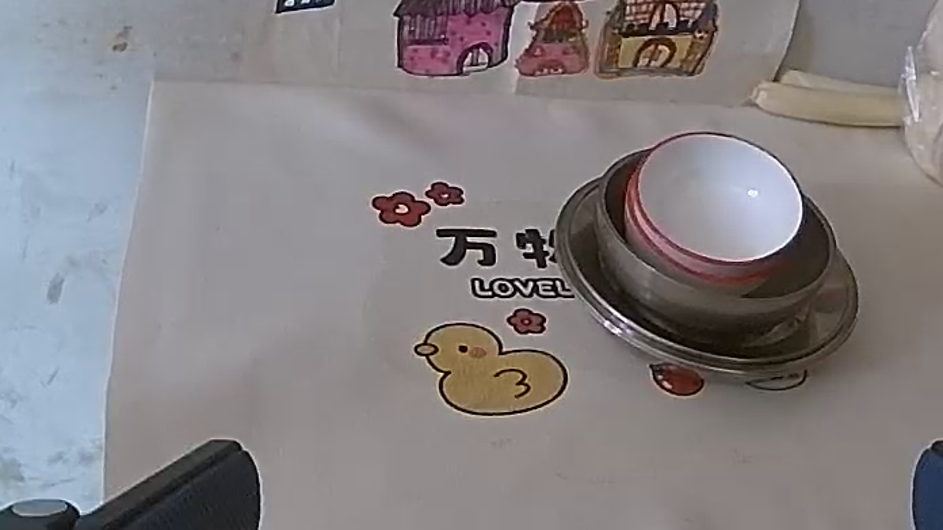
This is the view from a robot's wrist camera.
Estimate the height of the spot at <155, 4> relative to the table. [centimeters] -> 5.6
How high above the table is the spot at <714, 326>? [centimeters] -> 3.5
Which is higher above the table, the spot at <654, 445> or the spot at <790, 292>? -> spot at <790, 292>
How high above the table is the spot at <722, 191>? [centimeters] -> 6.7
